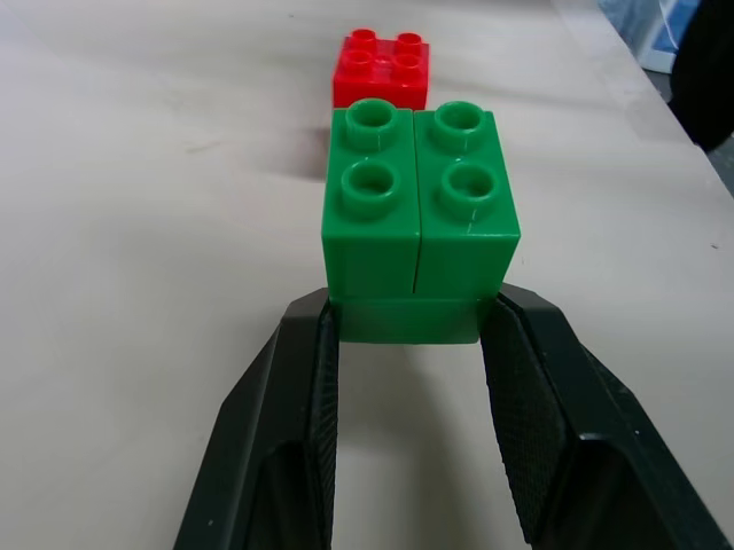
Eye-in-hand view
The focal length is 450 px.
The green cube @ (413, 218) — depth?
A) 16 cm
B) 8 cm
B) 8 cm
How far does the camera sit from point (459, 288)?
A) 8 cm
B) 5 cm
A) 8 cm
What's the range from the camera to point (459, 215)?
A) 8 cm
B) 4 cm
A) 8 cm
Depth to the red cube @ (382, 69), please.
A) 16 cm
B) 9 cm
A) 16 cm
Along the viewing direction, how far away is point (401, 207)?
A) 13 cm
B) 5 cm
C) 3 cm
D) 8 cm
D) 8 cm
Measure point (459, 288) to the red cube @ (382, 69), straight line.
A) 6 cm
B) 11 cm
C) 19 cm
B) 11 cm
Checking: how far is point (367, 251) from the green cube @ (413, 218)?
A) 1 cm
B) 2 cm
A) 1 cm
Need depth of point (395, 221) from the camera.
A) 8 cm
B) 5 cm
A) 8 cm
